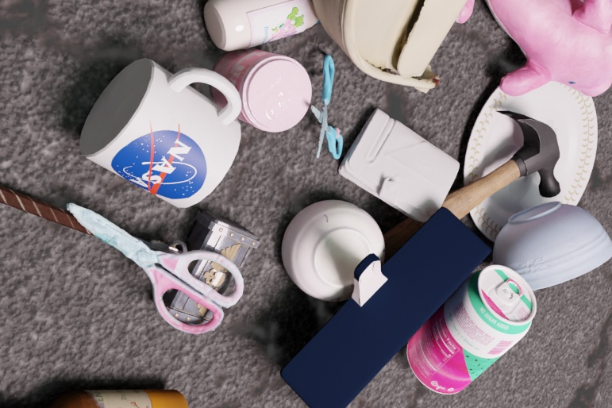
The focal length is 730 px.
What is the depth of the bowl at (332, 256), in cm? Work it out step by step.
Endpoints: (281, 249), (384, 249)
Physical span ≈ 10.4 cm
Apparent span = 384 - 281 = 103 px
Depth = focal length · physical span / apparent span = 730 · 10.4 / 103 = 73.7 cm
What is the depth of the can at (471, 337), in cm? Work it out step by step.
Endpoints: (420, 382), (524, 278)
Physical span ≈ 16.7 cm
Apparent span = √((524 - 420)² + (382 - 278)²) = 147 px
Depth = focal length · physical span / apparent span = 730 · 16.7 / 147 = 82.9 cm
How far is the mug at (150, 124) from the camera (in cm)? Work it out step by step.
Endpoints: (103, 90), (233, 161)
Physical span ≈ 12.1 cm
Apparent span = √((233 - 103)² + (161 - 90)²) = 148 px
Depth = focal length · physical span / apparent span = 730 · 12.1 / 148 = 59.7 cm
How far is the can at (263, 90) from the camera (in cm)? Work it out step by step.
Endpoints: (215, 71), (307, 72)
Physical span ≈ 8.2 cm
Apparent span = √((307 - 215)² + (72 - 71)²) = 92 px
Depth = focal length · physical span / apparent span = 730 · 8.2 / 92 = 65.1 cm
